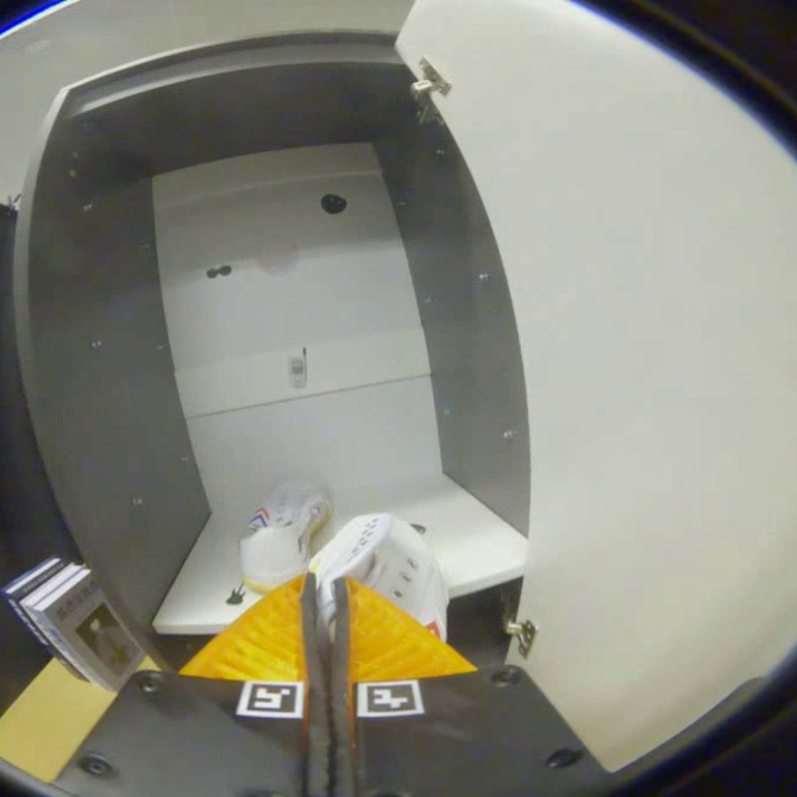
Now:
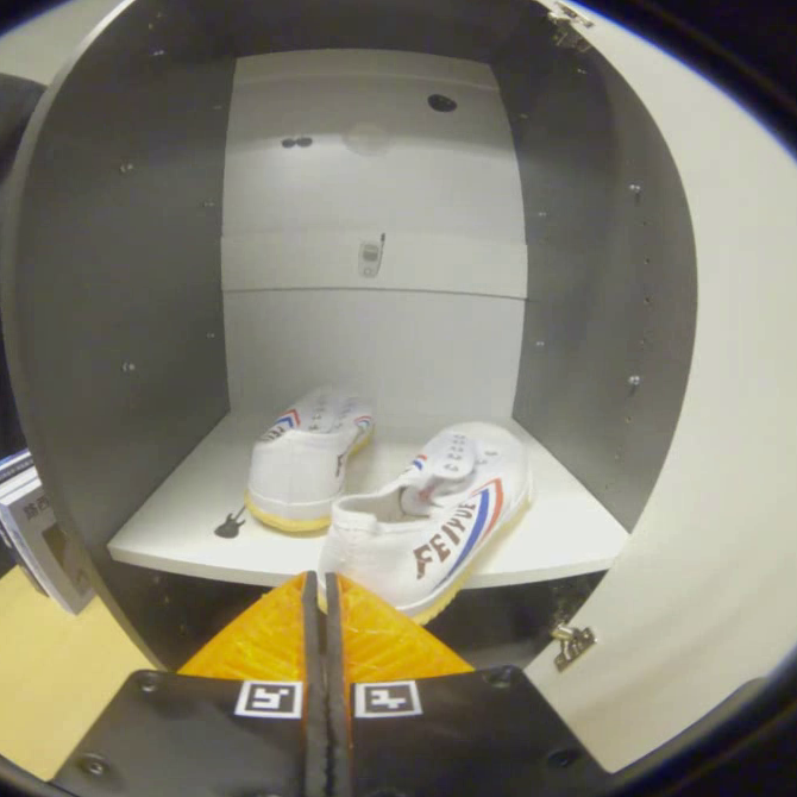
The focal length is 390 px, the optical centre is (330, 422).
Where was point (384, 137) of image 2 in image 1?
[288, 257]
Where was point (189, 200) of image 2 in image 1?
[145, 347]
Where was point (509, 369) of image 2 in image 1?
[431, 434]
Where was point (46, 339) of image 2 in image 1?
[84, 486]
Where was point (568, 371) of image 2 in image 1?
[469, 432]
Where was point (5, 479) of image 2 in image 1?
[33, 589]
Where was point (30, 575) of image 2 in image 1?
[68, 664]
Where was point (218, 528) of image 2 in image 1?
[227, 599]
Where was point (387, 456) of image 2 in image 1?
[343, 526]
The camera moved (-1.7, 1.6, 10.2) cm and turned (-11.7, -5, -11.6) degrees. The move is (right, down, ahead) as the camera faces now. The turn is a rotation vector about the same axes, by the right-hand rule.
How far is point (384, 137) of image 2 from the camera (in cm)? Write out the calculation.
Match in image 1: (288, 257)
Lens distortion: too large to triangulate
Depth by eye ≈ 32.5 cm
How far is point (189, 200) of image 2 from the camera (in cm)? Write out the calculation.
Match in image 1: (145, 347)
Lens distortion: too large to triangulate
Depth by eye ≈ 28.5 cm
